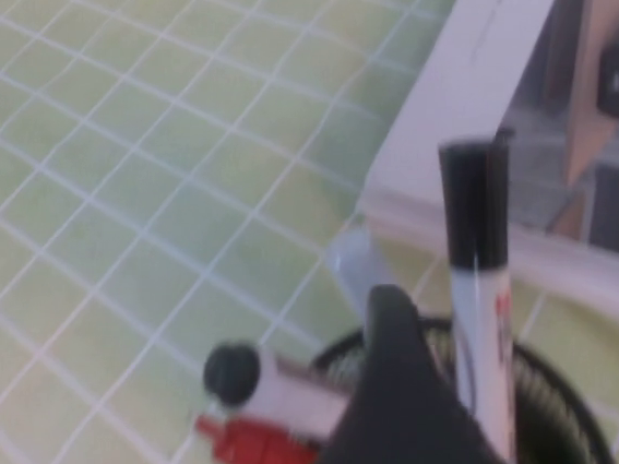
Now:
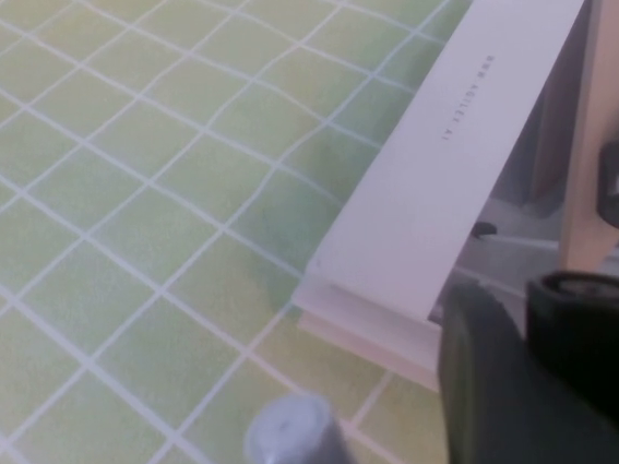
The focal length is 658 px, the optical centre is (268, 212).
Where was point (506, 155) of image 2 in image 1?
[520, 70]
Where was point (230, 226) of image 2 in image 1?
[301, 156]
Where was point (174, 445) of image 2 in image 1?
[278, 325]
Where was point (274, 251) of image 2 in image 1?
[338, 172]
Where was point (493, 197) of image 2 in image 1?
[513, 105]
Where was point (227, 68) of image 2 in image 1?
[284, 21]
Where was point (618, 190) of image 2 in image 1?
[615, 87]
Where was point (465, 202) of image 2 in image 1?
[487, 114]
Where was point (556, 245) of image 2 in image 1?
[563, 139]
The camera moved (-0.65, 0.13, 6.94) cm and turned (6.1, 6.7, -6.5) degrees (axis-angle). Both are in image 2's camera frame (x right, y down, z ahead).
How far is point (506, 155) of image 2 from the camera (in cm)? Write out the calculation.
Match in image 1: (520, 70)
Lens distortion: small
Corrected for the turn = (520, 70) rotated by (-6.1, -6.7, 6.5) degrees = (442, 169)
Parallax in x = 442 - 506 = -64 px
Pixels from centre = 442 - 268 = 174 px
Depth = (focal length * move right - pixels from centre * move ahead) / parallax = (658 * (-0.65) - 174 * 6.94) / (-64) = (-427.7 - 1207.56) / (-64) = -1635.26 / (-64) = 25.6 cm
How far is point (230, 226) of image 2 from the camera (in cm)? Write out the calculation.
Match in image 1: (301, 156)
Lens distortion: small
Corrected for the turn = (301, 156) rotated by (-6.1, -6.7, 6.5) degrees = (226, 226)
Parallax in x = 226 - 230 = -4 px, too small to triangulate
Depth ~ 28.8 cm
